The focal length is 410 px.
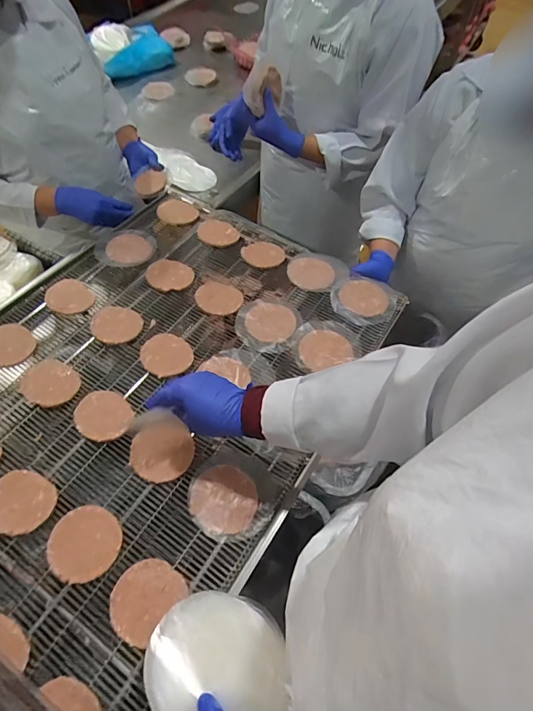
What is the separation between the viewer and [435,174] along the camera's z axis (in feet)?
2.69

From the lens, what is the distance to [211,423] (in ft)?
1.65

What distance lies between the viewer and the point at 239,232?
0.90 meters

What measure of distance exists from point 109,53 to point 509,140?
1.75 metres

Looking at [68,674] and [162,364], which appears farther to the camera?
[162,364]

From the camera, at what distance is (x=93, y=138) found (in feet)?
3.29

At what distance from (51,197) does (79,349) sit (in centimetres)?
46.9

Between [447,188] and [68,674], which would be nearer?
[68,674]

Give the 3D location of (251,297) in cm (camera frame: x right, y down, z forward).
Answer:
(-2.9, -11.1, 77.7)

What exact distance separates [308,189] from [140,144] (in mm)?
488

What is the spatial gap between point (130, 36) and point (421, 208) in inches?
64.26

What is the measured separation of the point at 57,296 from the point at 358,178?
770mm

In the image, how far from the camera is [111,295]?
0.77 m

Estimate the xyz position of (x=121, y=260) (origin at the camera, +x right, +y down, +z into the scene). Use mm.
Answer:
(-292, -191, 816)

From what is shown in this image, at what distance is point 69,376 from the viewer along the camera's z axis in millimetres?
669

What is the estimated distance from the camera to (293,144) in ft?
3.14

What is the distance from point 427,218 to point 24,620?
99.4 centimetres

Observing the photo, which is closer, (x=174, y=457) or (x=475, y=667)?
(x=475, y=667)

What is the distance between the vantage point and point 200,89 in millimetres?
1667

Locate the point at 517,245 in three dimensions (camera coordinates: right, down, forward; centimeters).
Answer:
(52.5, -22.9, 84.9)

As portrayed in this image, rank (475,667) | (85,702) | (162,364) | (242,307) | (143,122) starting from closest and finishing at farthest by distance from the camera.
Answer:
(475,667), (85,702), (162,364), (242,307), (143,122)

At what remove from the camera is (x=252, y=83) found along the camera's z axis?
845 millimetres

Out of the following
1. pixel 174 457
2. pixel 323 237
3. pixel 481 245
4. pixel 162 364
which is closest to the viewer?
pixel 174 457
